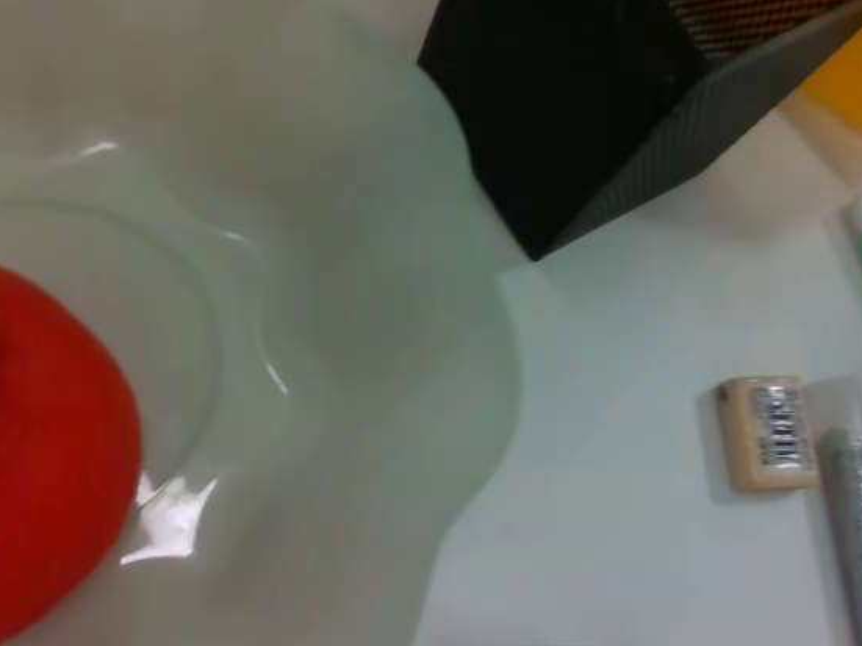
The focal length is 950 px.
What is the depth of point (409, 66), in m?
0.233
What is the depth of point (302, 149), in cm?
24.7
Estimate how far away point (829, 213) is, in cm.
32.0
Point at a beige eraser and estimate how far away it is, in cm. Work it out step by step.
Pixel: (764, 415)
Endpoints: (759, 377), (775, 490)
Span in the image = √((775 − 759)² + (490 − 377)²) = 114 px
Real span ≈ 3.2 cm
Depth = focal length × real span ÷ span in the image = 950 × 3.2 ÷ 114 = 26.7 cm
